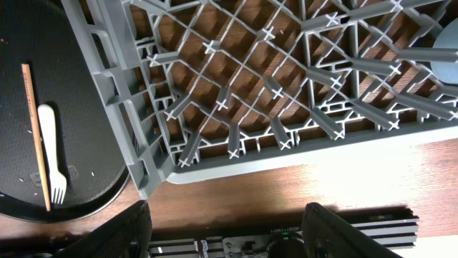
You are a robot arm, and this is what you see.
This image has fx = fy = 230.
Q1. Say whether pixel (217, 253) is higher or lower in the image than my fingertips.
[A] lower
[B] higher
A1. A

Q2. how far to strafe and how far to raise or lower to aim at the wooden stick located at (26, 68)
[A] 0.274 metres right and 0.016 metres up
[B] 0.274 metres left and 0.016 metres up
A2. B

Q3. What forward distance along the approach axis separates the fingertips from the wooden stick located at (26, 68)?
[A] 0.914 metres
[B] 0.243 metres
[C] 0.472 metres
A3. B

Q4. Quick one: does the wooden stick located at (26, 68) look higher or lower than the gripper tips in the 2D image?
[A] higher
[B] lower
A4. A

